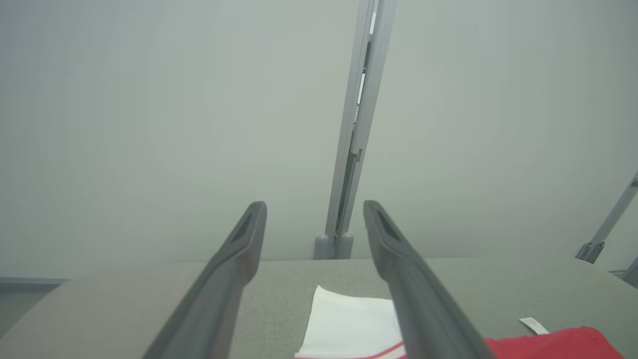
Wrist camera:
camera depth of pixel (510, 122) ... 0.649 meters
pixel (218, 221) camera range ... 0.661 meters
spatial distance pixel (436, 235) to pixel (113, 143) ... 0.922 meters
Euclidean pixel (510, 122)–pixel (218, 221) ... 0.840 meters
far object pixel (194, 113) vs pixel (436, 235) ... Pixel (436, 235)
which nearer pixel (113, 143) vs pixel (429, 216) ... Pixel (113, 143)
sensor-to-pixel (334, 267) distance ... 0.423 meters
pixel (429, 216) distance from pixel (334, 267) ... 0.458 meters
